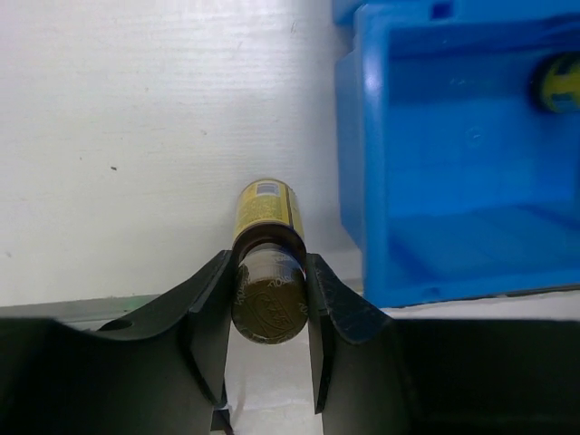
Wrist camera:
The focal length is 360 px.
Point (418, 68) sits two hundred sixty-five millimetres from the camera.
The camera sees point (198, 304) at a depth of ninety-two millimetres.
Between point (416, 54) and point (405, 311), the lens is nearest to point (416, 54).
